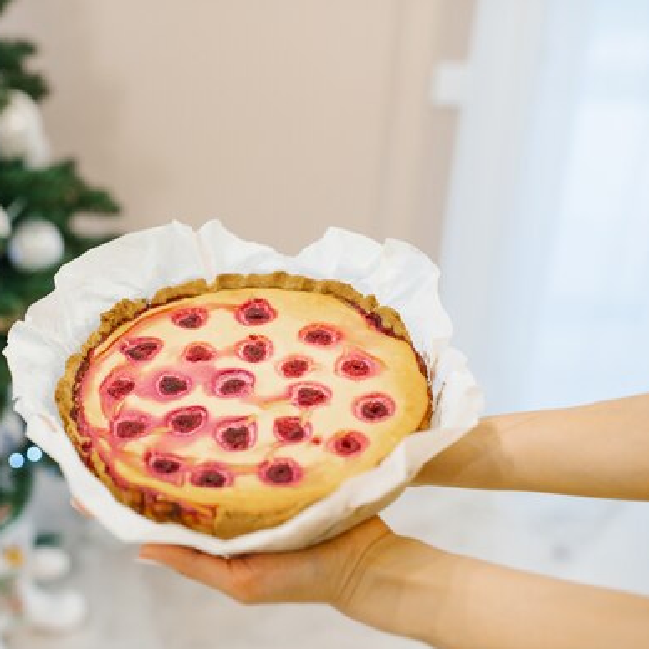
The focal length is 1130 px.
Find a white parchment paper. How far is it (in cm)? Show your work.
Position in the image: (209, 261)
Opposite edges: (5, 348), (474, 378)
Span in the image = √((474 − 5)² + (378 − 348)²) = 470 px
Real span ≈ 35.1 cm
Depth = focal length × real span ÷ span in the image = 1130 × 35.1 ÷ 470 = 84.4 cm
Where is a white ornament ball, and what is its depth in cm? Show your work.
Position in the image: (20, 131)
Opposite edges: (10, 92), (32, 168)
Span in the image = √((32 − 10)² + (168 − 92)²) = 79 px
Real span ≈ 7.9 cm
Depth = focal length × real span ÷ span in the image = 1130 × 7.9 ÷ 79 = 113.0 cm
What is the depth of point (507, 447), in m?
0.84
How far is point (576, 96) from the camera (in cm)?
141.9
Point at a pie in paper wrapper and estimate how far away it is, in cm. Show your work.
Position in the image: (240, 383)
Opposite edges: (15, 387), (474, 383)
Span in the image = √((474 − 15)² + (387 − 383)²) = 459 px
Real span ≈ 32.6 cm
Depth = focal length × real span ÷ span in the image = 1130 × 32.6 ÷ 459 = 80.3 cm
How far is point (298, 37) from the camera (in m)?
1.47
